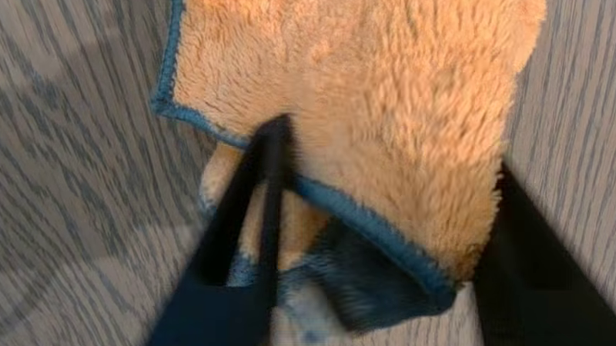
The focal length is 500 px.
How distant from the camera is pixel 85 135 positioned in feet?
0.558

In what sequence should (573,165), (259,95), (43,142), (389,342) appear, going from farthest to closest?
(389,342), (573,165), (43,142), (259,95)

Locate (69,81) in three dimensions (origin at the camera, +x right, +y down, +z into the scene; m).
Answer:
(-0.076, -0.029, 0.159)

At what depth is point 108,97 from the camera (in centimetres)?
16.4

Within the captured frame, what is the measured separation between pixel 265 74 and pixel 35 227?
11.4 cm

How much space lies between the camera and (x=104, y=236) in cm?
19.4

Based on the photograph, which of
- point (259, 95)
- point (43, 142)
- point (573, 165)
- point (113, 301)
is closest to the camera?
point (259, 95)

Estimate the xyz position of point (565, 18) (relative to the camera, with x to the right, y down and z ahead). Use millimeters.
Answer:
(84, -51, 155)

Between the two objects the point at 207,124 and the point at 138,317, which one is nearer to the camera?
the point at 207,124

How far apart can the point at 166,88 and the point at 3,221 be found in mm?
87

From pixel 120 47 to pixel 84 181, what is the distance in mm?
53

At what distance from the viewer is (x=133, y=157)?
0.177 m

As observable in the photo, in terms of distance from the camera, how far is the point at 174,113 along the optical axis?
150mm

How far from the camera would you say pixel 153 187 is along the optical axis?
0.186 meters

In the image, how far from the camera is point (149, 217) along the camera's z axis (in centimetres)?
19.2

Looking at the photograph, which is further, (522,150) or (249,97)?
(522,150)

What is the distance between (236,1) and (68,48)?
0.192ft

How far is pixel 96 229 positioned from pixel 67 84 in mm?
59

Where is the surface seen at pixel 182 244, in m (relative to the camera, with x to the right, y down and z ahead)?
(-0.051, 0.029, 0.202)

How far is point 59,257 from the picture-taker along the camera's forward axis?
0.640 feet

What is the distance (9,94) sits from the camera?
0.158 m

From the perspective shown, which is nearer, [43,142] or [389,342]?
[43,142]

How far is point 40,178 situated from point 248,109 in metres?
0.089
